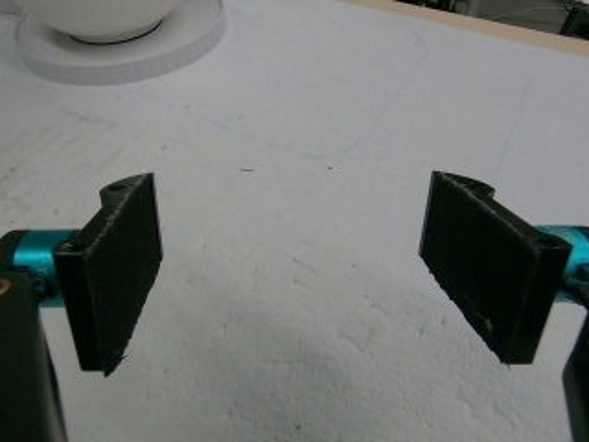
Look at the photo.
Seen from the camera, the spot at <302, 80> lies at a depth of 10.9 in.
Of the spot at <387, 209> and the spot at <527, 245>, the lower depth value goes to the spot at <527, 245>.
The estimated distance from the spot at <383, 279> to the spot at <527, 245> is 3.9 in.
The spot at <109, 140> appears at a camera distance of 9.1 in.
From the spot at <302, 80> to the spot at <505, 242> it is 8.7 in.
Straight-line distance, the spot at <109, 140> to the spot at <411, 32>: 9.7 in.
